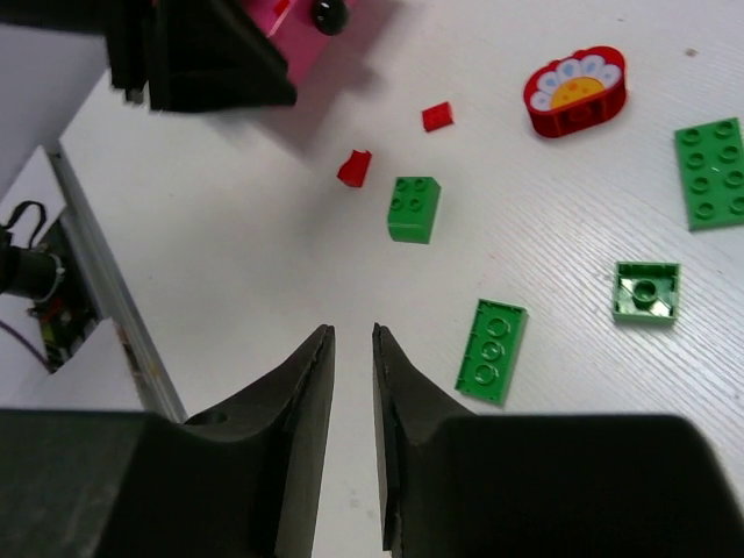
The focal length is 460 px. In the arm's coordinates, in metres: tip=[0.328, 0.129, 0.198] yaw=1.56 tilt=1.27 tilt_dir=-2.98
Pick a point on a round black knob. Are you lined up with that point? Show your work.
Round black knob: at (329, 26)
Where the gripper would land if lowered vertically: (491, 390)
Gap right in the image: about -0.086 m
Gap up in the image: about 0.279 m
Image right, in the arm's axes = (cos(yaw), sin(yaw)) = (cos(1.56), sin(1.56)) = (0.011, 1.000)
Image up, in the arm's axes = (-sin(yaw), cos(yaw)) = (-1.000, 0.011)
Move = gap right * image right + gap up * image up = -0.086 * (0.011, 1.000) + 0.279 * (-1.000, 0.011) = (-0.280, -0.083) m
Goal = tip + move = (0.328, 0.129) + (-0.280, -0.083) = (0.048, 0.046) m
Distance to move = sqrt((-0.280)^2 + (-0.083)^2) = 0.292 m
Lined up (within 0.02 m)? 0.292 >= 0.02, so no
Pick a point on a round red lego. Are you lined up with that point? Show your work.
Round red lego: at (574, 93)
Where the gripper would land if lowered vertically: (491, 390)
Gap right in the image: about 0.076 m
Gap up in the image: about 0.182 m
Image right, in the arm's axes = (cos(yaw), sin(yaw)) = (cos(1.56), sin(1.56)) = (0.011, 1.000)
Image up, in the arm's axes = (-sin(yaw), cos(yaw)) = (-1.000, 0.011)
Move = gap right * image right + gap up * image up = 0.076 * (0.011, 1.000) + 0.182 * (-1.000, 0.011) = (-0.181, 0.078) m
Goal = tip + move = (0.328, 0.129) + (-0.181, 0.078) = (0.147, 0.207) m
Distance to move = sqrt((-0.181)^2 + 0.078^2) = 0.197 m
Lined up (within 0.02 m)? 0.197 >= 0.02, so no
